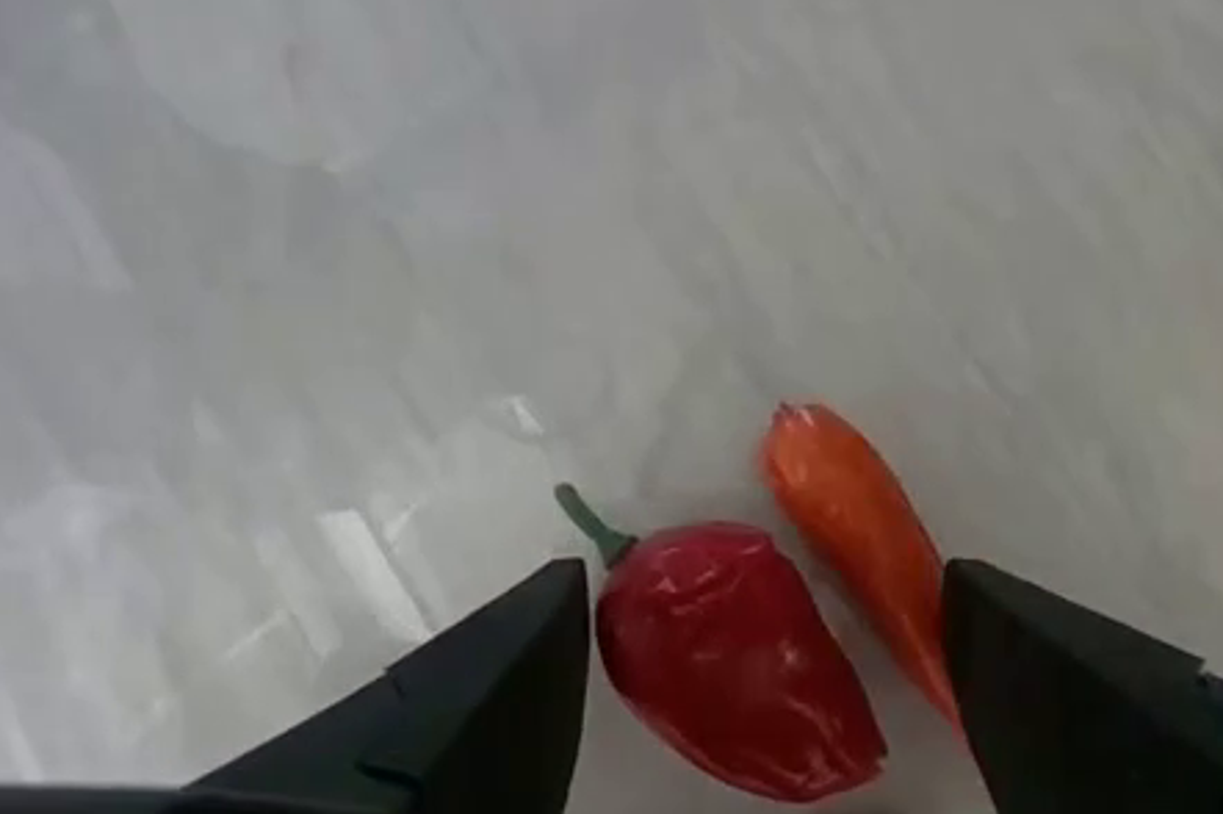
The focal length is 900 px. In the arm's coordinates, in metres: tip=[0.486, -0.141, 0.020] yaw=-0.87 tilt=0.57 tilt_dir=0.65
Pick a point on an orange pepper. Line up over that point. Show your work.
Orange pepper: pixel (867, 538)
Spot straight below the gripper: (776, 614)
Offset right in the picture ≈ 0.011 m
Offset up in the picture ≈ 0.009 m
Picture right, in the arm's axes = (cos(yaw), sin(yaw)) = (cos(-0.87), sin(-0.87)) = (0.645, -0.764)
Picture up, in the arm's axes = (-sin(yaw), cos(yaw)) = (0.764, 0.645)
Move = offset right × picture right + offset up × picture up = 0.011 × (0.645, -0.764) + 0.009 × (0.764, 0.645) = (0.014, -0.003) m
New position = tip + move = (0.486, -0.141) + (0.014, -0.003) = (0.500, -0.144) m
Distance to move = √(0.014² + (-0.003)²) = 0.014 m
Lined up before the move (within 0.02 m)? 0.014 < 0.02, so yes
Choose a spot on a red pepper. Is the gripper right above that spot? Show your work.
Red pepper: pixel (737, 660)
Spot straight below the gripper: (776, 614)
Offset right in the picture ≈ -0.005 m
Offset up in the picture ≈ -0.005 m
Picture right, in the arm's axes = (cos(yaw), sin(yaw)) = (cos(-0.87), sin(-0.87)) = (0.645, -0.764)
Picture up, in the arm's axes = (-sin(yaw), cos(yaw)) = (0.764, 0.645)
Move = offset right × picture right + offset up × picture up = -0.005 × (0.645, -0.764) + (-0.005) × (0.764, 0.645) = (-0.007, 0.001) m
New position = tip + move = (0.486, -0.141) + (-0.007, 0.001) = (0.479, -0.140) m
Distance to move = √((-0.007)² + 0.001²) = 0.007 m
Lined up (within 0.02 m)? 0.007 < 0.02, so yes
